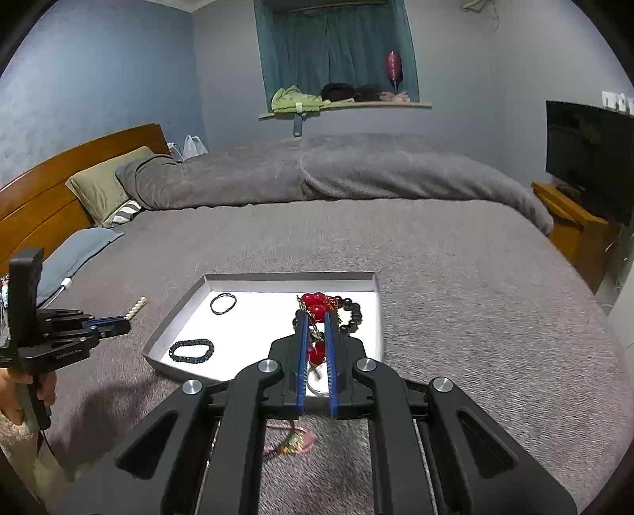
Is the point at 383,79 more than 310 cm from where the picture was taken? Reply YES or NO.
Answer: NO
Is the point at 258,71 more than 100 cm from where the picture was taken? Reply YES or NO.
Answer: YES
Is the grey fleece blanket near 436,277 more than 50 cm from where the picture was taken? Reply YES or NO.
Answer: NO
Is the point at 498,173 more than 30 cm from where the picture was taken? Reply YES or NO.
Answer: YES
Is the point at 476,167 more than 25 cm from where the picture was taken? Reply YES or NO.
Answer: YES
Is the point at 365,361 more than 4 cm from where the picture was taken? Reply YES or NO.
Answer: YES
